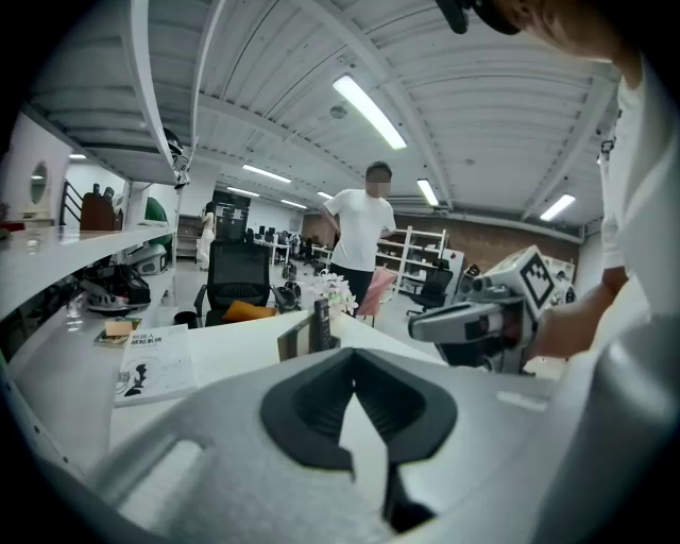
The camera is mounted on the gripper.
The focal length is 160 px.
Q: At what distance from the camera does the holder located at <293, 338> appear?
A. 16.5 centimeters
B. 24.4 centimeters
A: B
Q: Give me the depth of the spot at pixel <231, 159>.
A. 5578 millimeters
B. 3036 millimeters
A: B
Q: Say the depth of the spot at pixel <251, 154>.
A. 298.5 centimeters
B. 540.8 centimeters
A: A
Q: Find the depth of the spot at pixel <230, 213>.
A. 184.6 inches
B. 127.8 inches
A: A
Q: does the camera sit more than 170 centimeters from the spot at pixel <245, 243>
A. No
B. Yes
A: A
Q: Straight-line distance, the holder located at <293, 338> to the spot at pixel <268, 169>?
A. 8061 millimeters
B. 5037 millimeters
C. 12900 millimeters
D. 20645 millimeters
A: B
